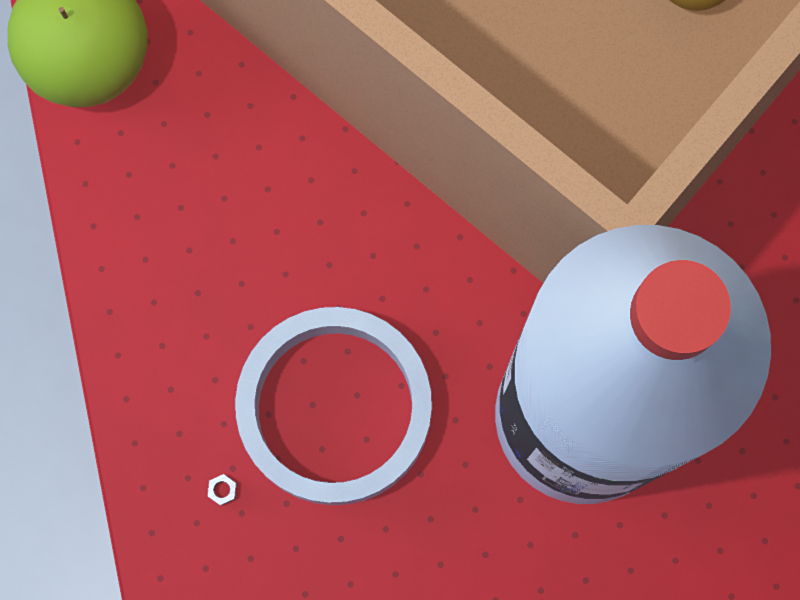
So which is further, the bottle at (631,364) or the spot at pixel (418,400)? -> the spot at pixel (418,400)
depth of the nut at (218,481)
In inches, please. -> about 33.2 inches
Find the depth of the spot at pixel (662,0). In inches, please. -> about 35.0 inches
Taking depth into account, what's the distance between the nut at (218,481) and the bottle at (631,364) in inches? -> about 12.6 inches
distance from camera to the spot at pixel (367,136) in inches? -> about 34.5 inches
